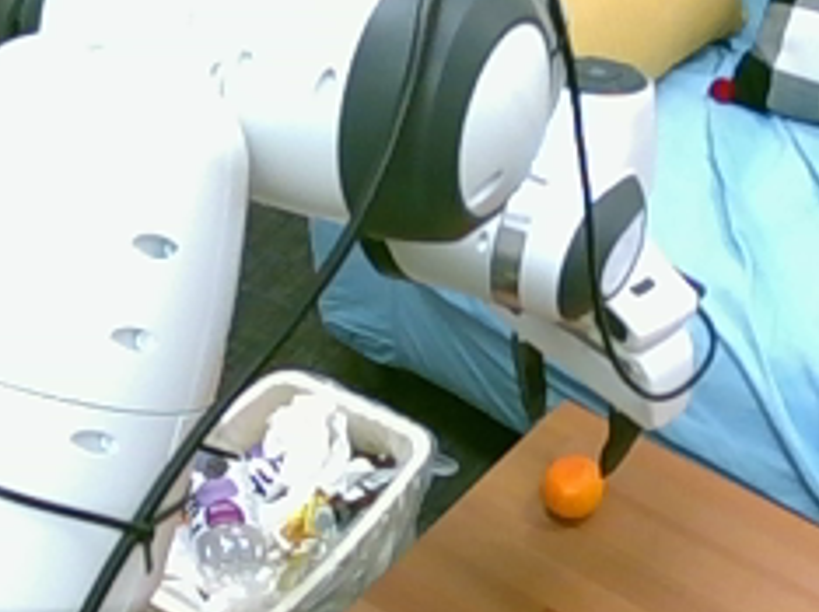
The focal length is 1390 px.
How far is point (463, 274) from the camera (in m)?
0.887
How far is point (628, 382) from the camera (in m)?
1.013
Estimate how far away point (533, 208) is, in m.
0.855
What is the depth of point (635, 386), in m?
1.008
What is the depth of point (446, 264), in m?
0.887
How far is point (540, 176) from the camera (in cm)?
86.4
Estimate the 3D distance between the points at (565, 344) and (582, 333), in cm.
2.4
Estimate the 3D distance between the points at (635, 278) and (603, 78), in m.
0.151
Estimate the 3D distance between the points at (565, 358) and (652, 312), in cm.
11.5
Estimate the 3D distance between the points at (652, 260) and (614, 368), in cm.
8.4
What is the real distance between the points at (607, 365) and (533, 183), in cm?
20.1
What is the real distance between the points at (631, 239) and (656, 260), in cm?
10.4
